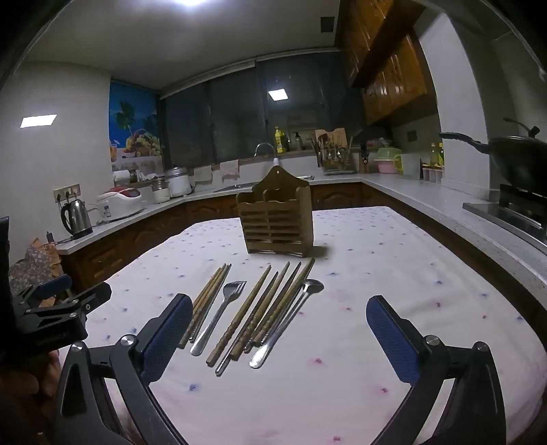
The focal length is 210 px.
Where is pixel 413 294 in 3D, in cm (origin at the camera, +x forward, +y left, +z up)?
(23.8, -18.6, -8.3)

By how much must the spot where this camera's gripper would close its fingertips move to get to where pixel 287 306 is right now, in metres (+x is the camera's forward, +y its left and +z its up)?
(0.146, -0.012, -0.061)

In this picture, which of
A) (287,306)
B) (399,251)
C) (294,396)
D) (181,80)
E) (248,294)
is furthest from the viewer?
(181,80)

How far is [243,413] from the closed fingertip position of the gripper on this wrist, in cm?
12.1

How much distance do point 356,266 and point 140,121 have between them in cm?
259.1

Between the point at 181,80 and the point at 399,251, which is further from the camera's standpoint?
the point at 181,80

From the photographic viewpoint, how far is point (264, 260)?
430mm

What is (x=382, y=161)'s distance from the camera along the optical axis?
155.6 cm

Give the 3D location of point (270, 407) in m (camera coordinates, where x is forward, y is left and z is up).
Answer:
(0.136, 0.007, -0.148)

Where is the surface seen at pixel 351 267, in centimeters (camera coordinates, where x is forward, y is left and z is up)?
(34.6, -12.7, -5.7)

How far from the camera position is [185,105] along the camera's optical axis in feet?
6.74

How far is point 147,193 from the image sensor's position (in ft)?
5.70

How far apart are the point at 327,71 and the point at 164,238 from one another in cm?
225.1

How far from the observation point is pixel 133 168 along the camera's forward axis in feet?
5.74

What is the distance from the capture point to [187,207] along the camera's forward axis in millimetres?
1654

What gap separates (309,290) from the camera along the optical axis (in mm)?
304

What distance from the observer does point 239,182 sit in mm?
2070

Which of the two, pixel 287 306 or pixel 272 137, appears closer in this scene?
pixel 287 306

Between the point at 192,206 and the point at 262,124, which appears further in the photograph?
the point at 262,124

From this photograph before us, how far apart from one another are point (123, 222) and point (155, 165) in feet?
4.65

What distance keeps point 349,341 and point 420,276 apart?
0.17 meters

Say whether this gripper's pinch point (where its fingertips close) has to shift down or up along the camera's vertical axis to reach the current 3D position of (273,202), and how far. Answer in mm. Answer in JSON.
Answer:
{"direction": "up", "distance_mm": 100}

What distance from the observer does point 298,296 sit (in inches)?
11.63

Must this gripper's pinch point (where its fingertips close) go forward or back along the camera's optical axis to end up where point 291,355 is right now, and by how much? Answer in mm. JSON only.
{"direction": "forward", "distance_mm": 65}

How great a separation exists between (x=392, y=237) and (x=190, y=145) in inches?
96.17

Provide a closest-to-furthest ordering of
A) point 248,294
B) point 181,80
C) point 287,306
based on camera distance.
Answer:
1. point 287,306
2. point 248,294
3. point 181,80

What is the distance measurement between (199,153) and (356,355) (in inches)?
98.65
